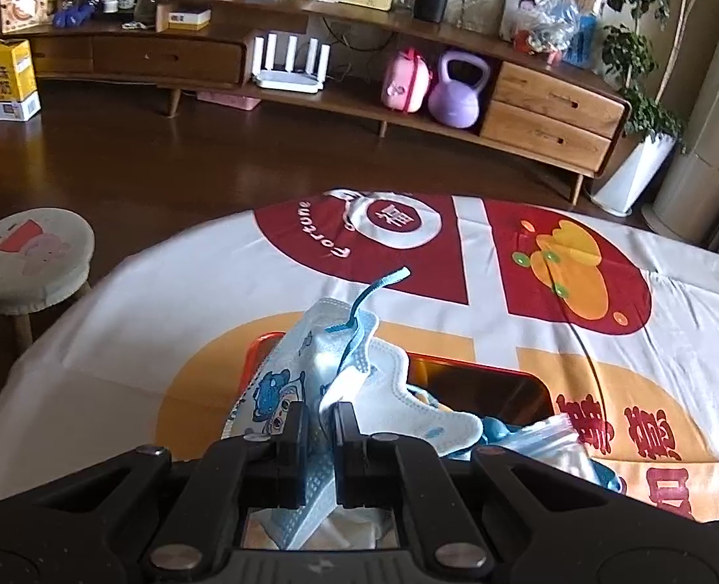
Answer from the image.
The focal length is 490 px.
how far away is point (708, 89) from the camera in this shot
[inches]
57 inches

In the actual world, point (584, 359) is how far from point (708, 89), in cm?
182 centimetres

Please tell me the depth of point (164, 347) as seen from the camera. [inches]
13 inches

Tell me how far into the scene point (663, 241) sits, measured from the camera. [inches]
25 inches

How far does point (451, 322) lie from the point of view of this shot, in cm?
40 centimetres

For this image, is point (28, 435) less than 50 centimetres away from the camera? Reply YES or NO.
YES

